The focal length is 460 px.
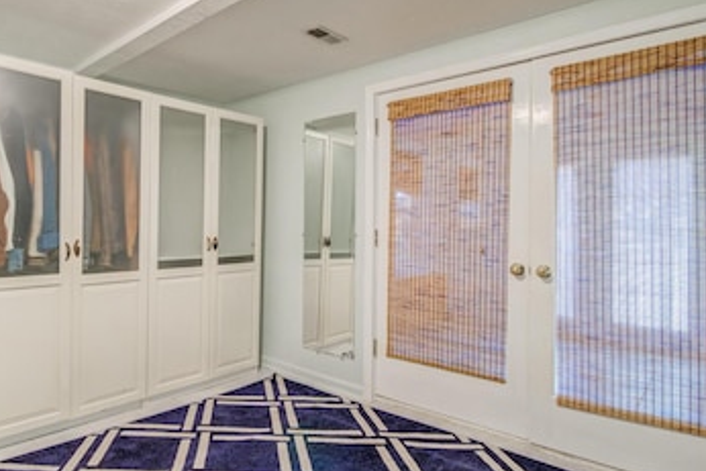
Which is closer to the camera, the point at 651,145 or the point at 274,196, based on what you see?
the point at 651,145

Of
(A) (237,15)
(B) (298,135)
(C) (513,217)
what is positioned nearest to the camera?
(A) (237,15)

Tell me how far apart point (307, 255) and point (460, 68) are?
64.8 inches

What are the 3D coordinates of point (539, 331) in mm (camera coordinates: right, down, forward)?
(912, 502, 2719)

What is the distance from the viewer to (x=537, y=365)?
2727 millimetres

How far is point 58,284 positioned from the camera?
2267mm

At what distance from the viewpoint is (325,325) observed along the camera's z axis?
3.54m

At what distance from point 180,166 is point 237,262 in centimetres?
87

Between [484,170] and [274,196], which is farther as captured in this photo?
[274,196]

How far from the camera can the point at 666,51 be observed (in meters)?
2.42

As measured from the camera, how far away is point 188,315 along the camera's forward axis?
307 cm

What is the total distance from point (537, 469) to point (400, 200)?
1624 mm

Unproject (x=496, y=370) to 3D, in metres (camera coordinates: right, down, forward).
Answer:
(0.74, 0.75, 2.85)

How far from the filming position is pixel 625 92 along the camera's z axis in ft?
8.24

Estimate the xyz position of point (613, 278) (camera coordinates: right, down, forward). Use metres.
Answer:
(1.18, 0.20, 2.57)

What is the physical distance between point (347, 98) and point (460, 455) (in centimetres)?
234

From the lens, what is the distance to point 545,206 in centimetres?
270

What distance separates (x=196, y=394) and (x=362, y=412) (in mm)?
1143

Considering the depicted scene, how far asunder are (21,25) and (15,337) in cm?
175

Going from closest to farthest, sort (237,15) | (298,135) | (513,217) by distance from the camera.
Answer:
(237,15)
(513,217)
(298,135)

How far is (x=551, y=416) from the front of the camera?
2.69 meters

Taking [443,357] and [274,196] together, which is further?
[274,196]

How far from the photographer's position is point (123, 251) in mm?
2627
